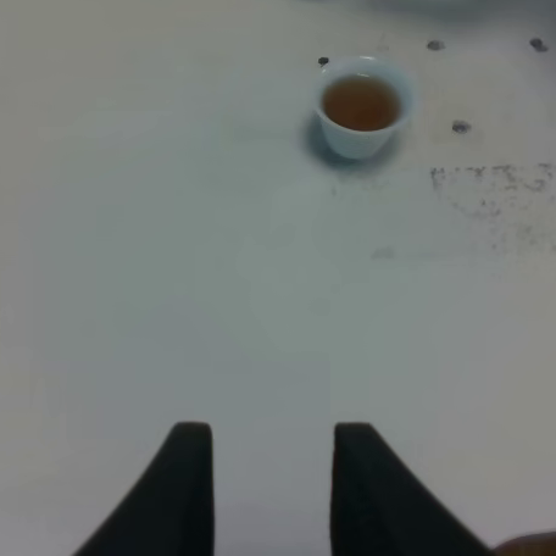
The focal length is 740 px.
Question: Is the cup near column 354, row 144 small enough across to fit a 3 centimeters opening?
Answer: Nope.

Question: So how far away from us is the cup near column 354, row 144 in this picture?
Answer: It's about 0.406 meters away.

